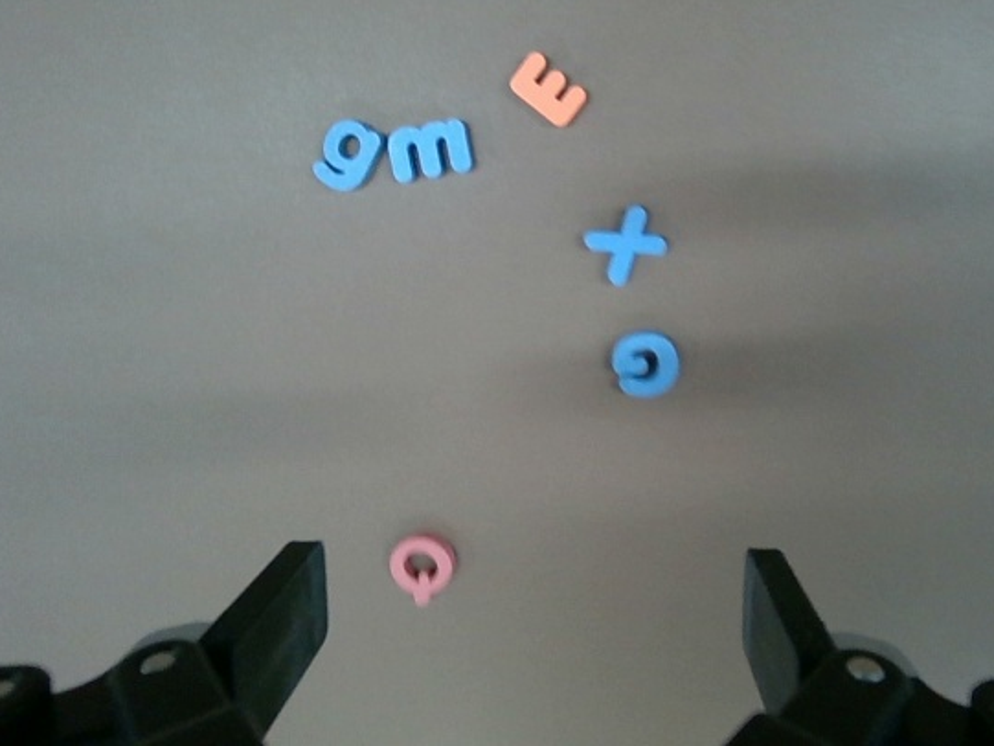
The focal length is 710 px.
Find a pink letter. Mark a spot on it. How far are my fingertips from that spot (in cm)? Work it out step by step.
Where the fingertips would meet: pixel (536, 582), depth ≈ 16.4 cm
Pink letter: pixel (423, 563), depth ≈ 37.8 cm
Forward = object depth - fingertip depth = 37.8 - 16.4 = 21.4 cm
Right of the fingertips ≈ -7.3 cm
Down from the fingertips ≈ 7.1 cm
Total distance = √(forward² + right² + down²) = √(21.4² + (-7.3)² + 7.1²) = 23.7 cm
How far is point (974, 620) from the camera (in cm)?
38.0
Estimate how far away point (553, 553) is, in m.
0.375
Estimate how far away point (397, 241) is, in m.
0.343
